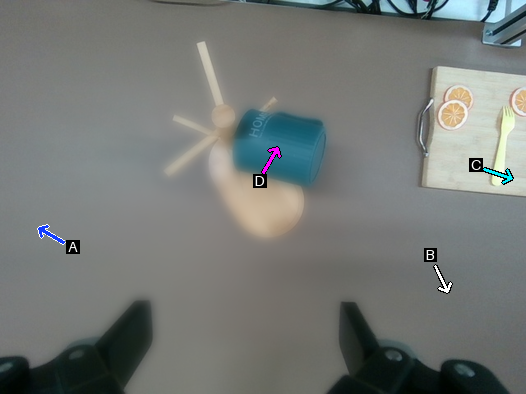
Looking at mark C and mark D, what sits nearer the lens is mark D.
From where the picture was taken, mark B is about 650 millimeters away.
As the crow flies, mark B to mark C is 263 millimeters.
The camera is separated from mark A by 592 millimeters.
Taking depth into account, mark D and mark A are 503 millimeters apart.
